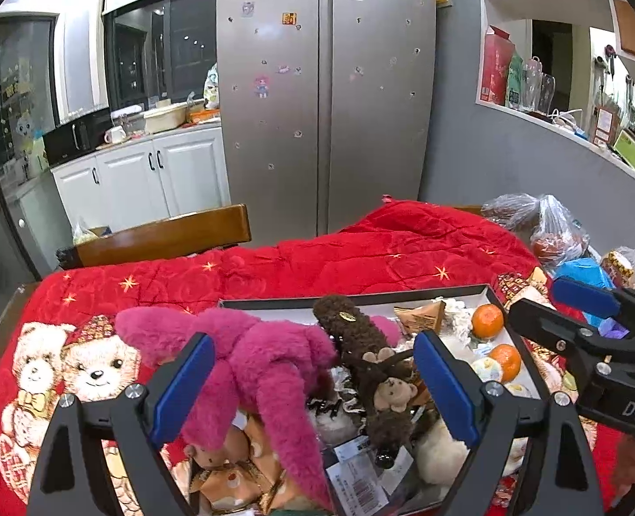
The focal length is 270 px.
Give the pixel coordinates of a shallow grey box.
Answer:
(359,300)

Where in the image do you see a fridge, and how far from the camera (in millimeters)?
[321,95], 912 millimeters

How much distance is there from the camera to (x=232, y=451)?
0.470 ft

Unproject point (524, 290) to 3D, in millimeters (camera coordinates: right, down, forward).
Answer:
(286, 44, 291)

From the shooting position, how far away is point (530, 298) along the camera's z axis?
0.279m

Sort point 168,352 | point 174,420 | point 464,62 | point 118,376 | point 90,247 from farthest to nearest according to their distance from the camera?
point 464,62
point 90,247
point 118,376
point 168,352
point 174,420

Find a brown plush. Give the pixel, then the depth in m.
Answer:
(361, 341), 0.162 m

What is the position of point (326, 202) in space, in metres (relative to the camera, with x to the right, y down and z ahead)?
(0.042, -0.251, 1.213)

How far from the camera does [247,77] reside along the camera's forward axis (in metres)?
0.816

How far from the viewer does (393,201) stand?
43.4cm

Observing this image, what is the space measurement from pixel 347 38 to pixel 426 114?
473mm

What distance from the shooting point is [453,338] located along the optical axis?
199 mm

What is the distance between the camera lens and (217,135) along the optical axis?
129.1 cm

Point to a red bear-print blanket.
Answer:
(365, 250)

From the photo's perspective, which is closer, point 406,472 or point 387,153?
point 406,472

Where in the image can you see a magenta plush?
[273,359]

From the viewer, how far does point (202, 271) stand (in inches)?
13.49

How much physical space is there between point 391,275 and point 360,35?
0.973 metres

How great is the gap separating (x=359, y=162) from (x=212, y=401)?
3.709 feet

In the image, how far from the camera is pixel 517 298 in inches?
11.20

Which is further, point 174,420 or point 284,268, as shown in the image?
point 284,268

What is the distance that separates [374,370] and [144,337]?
0.489 feet
